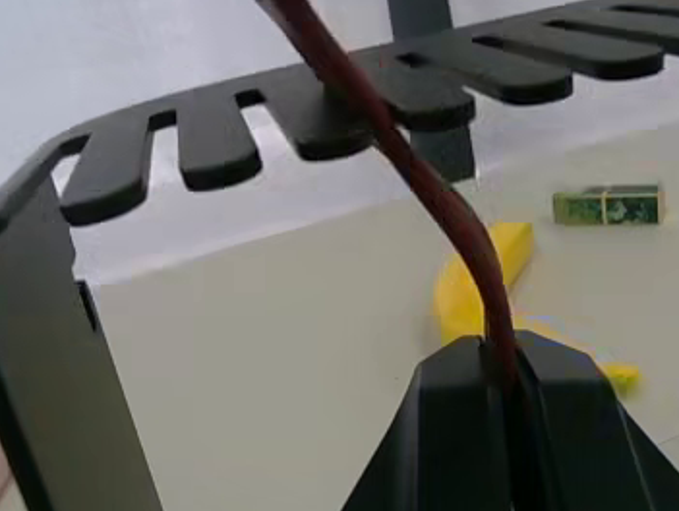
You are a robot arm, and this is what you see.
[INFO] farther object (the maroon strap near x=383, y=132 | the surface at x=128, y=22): the surface at x=128, y=22
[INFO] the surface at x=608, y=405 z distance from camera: 70 mm
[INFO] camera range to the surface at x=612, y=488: 62 mm
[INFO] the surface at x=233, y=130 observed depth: 76 mm
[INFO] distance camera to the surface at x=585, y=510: 61 mm
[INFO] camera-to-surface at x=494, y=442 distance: 68 mm
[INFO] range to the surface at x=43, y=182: 81 mm
